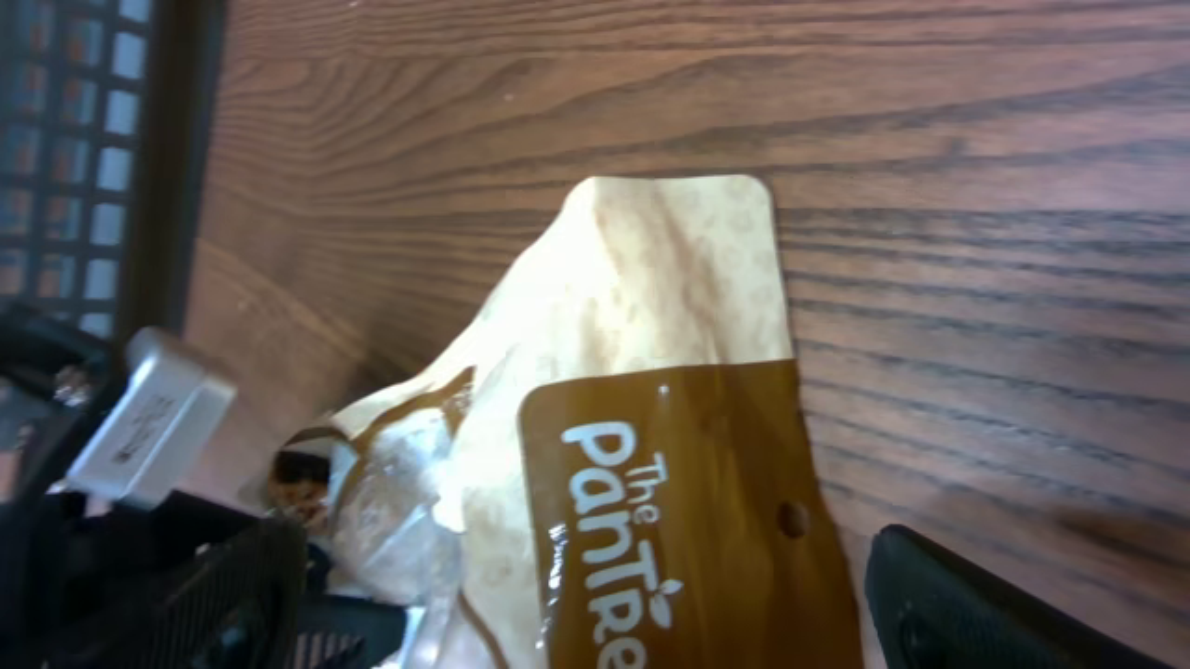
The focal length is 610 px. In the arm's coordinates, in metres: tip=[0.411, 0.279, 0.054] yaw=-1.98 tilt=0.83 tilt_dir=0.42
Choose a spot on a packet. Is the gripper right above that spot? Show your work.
Packet: at (571, 491)
Where the gripper would land: (674, 525)
Gap right in the image ≈ -0.017 m
Gap up in the image ≈ 0.006 m
Image right, in the arm's axes = (cos(yaw), sin(yaw)) = (cos(-1.98), sin(-1.98)) = (-0.398, -0.917)
Image up, in the arm's axes = (-sin(yaw), cos(yaw)) = (0.917, -0.398)
Move = gap right × image right + gap up × image up = -0.017 × (-0.398, -0.917) + 0.006 × (0.917, -0.398) = (0.012, 0.013) m
New position = tip + move = (0.411, 0.279) + (0.012, 0.013) = (0.423, 0.292) m
Distance to move = √(0.012² + 0.013²) = 0.018 m
Lined up (within 0.02 m)? 0.018 < 0.02, so yes
